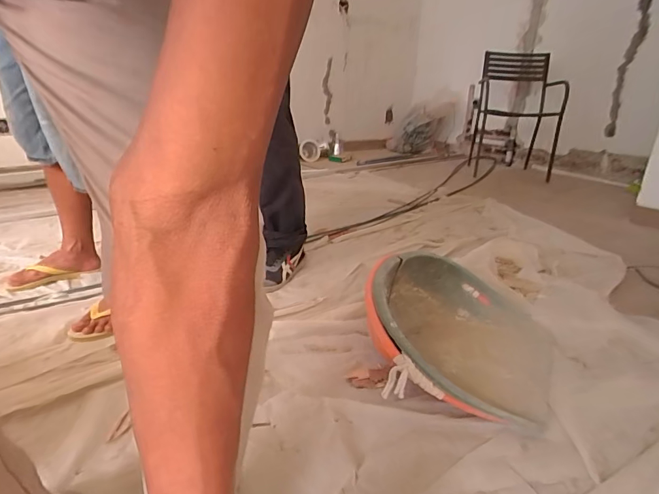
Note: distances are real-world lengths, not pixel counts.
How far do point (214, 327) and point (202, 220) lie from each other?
0.187 ft

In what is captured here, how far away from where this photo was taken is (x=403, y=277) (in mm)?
972

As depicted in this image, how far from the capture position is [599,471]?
0.651 m

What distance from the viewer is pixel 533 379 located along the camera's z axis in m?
0.835

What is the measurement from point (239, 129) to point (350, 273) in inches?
44.61

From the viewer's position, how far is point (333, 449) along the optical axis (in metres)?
0.657

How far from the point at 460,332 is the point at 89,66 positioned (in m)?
0.956

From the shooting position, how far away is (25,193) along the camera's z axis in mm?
1865

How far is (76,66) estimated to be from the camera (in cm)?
28.4

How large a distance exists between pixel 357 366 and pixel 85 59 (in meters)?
0.753

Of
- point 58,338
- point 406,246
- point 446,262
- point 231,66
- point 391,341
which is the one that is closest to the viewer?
point 231,66

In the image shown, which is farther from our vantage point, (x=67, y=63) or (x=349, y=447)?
(x=349, y=447)

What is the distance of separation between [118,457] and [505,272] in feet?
3.947

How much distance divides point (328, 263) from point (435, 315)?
428 millimetres

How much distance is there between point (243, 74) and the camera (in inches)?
7.14

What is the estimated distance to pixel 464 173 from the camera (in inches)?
105.59

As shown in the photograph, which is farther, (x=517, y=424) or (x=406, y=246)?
(x=406, y=246)

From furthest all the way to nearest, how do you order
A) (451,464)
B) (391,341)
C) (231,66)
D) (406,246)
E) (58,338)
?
(406,246), (58,338), (391,341), (451,464), (231,66)

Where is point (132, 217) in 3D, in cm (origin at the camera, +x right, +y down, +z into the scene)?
(-10.1, -1.5, 21.2)

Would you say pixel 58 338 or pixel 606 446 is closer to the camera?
pixel 606 446

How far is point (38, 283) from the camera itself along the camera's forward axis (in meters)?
1.157

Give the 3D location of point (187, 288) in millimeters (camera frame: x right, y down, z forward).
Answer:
(-75, 22, 217)

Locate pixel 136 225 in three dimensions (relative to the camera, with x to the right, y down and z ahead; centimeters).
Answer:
(-9.9, -1.1, 21.2)
